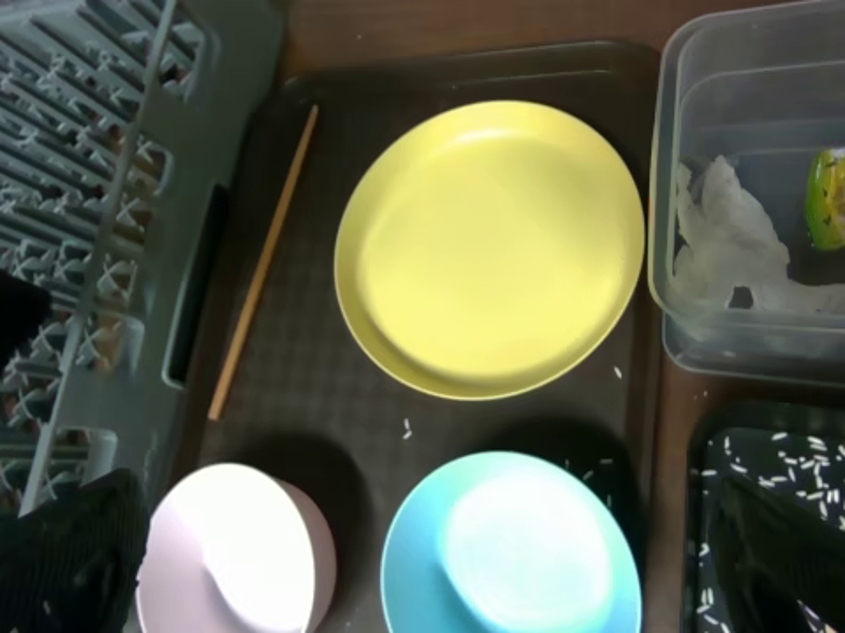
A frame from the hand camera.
<question>How much does the wrist need to advance for the fingertips to be even with the tissue in centimetres? Answer in JSON.</question>
<answer>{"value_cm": 20}</answer>
<question>Is the tissue on the left or right of the gripper as seen in the photo? Answer in JSON.</question>
<answer>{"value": "right"}</answer>
<question>Estimate the left/right move needed to align the gripper with the yellow plate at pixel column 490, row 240. In centimetres, please. Answer in JSON. Use signs: + is right.</question>
<answer>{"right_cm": 4}</answer>
<question>How far must the arm move sideways so the gripper is aligned with the black tray at pixel column 317, row 410 in centimetres? Answer in JSON. Count right as positive.</question>
<answer>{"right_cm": -7}</answer>
<question>How far ahead of the fingertips is the black tray at pixel column 317, row 410, measured along the gripper's pointing direction in centimetres? Answer in JSON.</question>
<answer>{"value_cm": 23}</answer>
